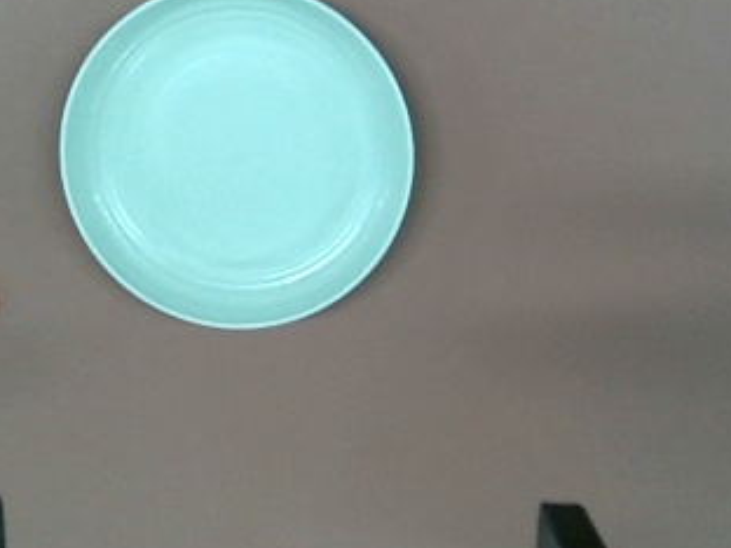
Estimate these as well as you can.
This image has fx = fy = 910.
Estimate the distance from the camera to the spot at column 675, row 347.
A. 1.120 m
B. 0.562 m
B.
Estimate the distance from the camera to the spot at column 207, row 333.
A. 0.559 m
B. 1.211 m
A.
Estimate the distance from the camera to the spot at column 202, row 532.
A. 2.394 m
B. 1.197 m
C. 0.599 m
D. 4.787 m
C.
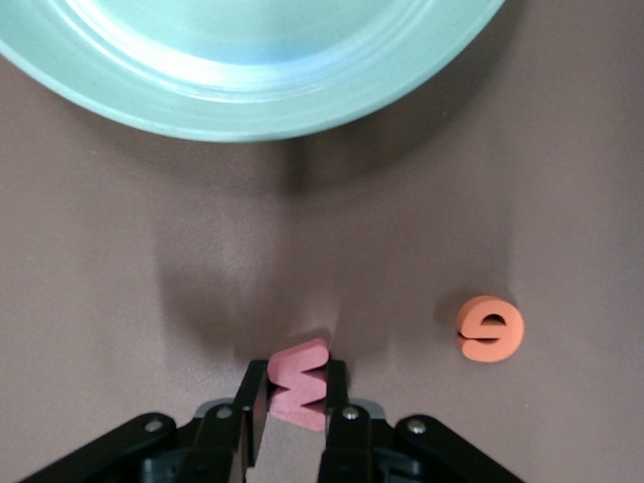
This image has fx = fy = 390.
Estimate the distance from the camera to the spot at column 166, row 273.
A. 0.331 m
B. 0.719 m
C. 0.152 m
C.
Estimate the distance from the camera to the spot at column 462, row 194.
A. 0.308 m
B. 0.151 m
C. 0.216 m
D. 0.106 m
B.
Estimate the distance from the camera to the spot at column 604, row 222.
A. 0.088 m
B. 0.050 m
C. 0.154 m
C.
